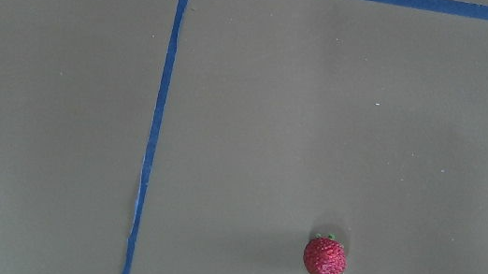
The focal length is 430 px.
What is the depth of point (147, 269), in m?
0.395
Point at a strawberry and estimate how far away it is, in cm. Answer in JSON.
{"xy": [324, 259], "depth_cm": 31.6}
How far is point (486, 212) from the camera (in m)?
0.307
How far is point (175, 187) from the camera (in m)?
0.387
